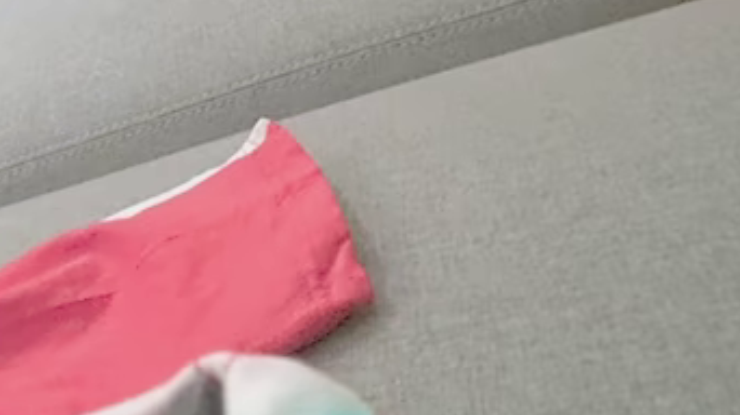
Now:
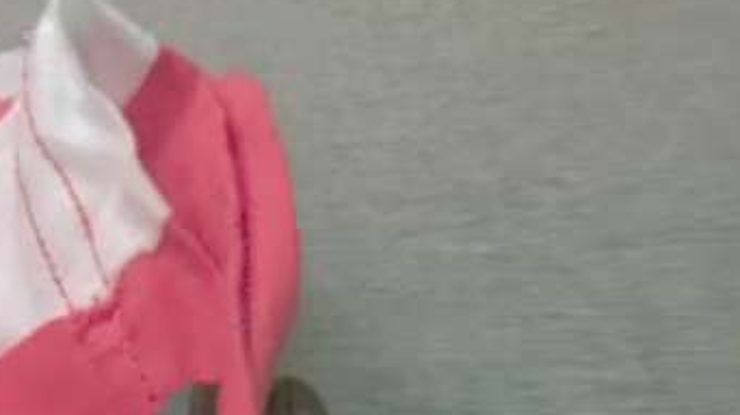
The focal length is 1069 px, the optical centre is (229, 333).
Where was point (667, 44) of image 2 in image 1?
out of view
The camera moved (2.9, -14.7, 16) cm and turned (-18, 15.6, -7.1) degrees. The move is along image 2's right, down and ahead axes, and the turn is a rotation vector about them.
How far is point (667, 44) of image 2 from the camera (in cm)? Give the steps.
Match in image 1: out of view, so can't triangulate
Estimated depth ≈ 20.8 cm
